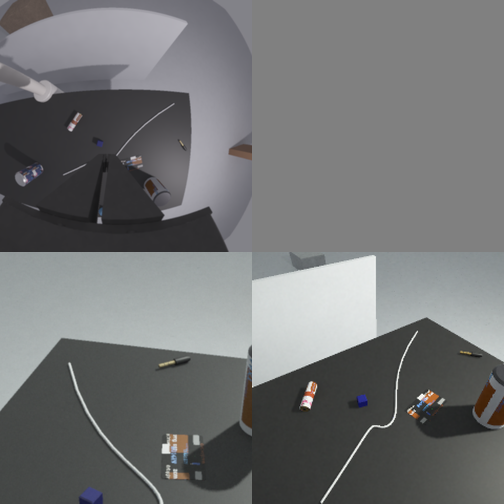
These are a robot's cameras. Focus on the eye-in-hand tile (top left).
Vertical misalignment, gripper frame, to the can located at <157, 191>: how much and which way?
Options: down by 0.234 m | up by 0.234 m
down by 0.234 m
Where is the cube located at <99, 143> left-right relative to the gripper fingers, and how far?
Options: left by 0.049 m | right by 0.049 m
left by 0.049 m
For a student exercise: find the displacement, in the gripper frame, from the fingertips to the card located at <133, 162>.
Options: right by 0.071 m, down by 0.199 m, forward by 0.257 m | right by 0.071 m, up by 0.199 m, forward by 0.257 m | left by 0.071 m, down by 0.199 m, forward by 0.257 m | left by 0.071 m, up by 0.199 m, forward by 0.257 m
right by 0.071 m, down by 0.199 m, forward by 0.257 m
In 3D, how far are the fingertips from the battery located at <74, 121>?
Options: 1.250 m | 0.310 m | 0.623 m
0.310 m
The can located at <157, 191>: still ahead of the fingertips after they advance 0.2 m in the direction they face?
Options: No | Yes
No
